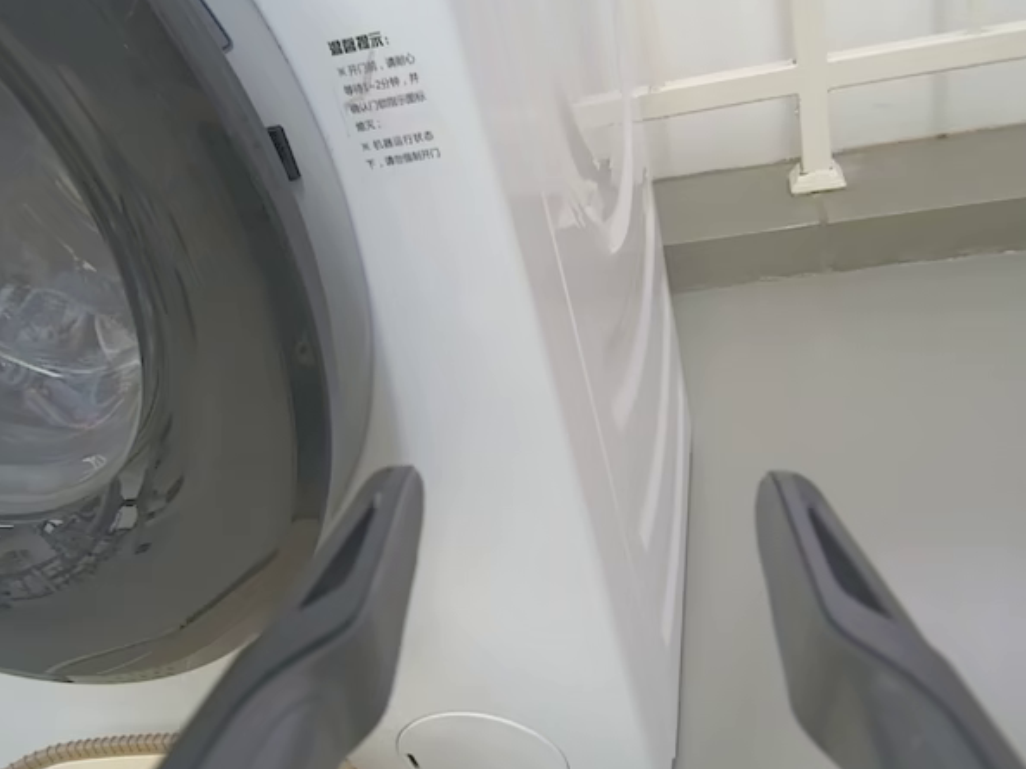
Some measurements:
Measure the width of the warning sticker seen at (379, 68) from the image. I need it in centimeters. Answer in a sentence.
From the image, the width of the warning sticker seen at (379, 68) is estimated at 3.1 centimeters.
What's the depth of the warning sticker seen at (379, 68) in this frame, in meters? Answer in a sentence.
From the lens, the warning sticker seen at (379, 68) is about 0.297 meters away.
